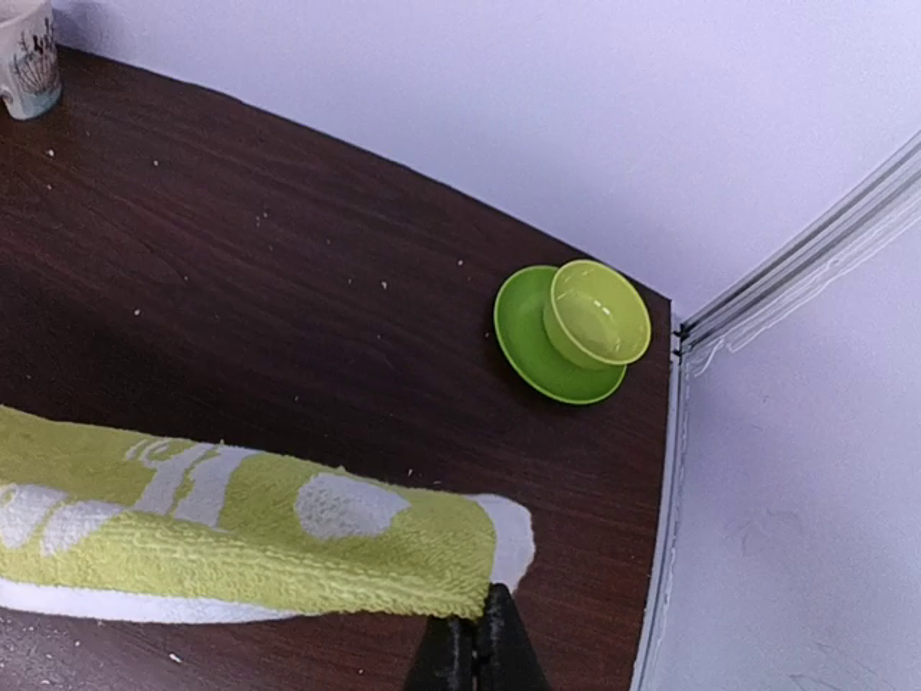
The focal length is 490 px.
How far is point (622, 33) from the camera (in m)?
0.344
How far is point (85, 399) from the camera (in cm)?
29.8
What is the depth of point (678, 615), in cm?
42.0
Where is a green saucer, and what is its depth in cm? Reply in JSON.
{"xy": [573, 385], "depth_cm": 45.8}
